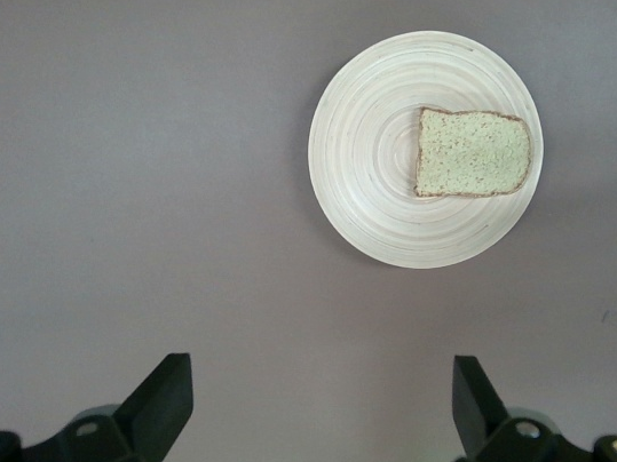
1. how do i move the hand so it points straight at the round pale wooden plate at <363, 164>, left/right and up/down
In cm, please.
2.7 centimeters to the right, then 9.1 centimeters up
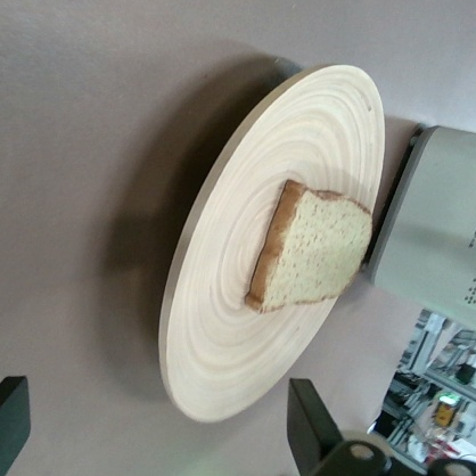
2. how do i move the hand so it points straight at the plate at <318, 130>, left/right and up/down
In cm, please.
11.2 centimeters to the right, then 12.9 centimeters up
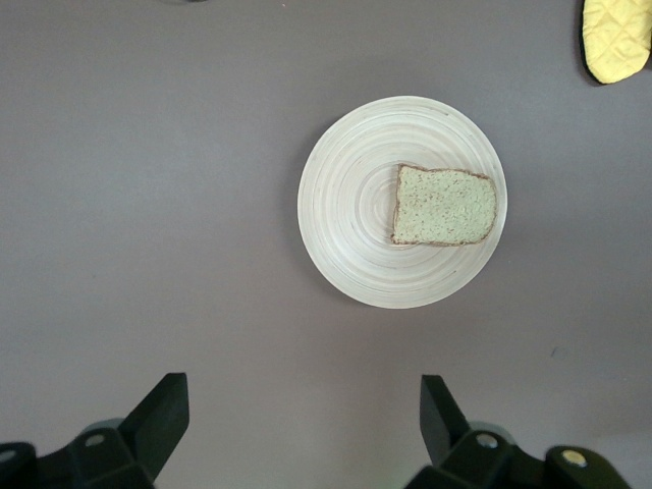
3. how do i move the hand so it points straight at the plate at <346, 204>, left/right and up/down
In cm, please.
3.5 centimeters to the right, then 9.1 centimeters up
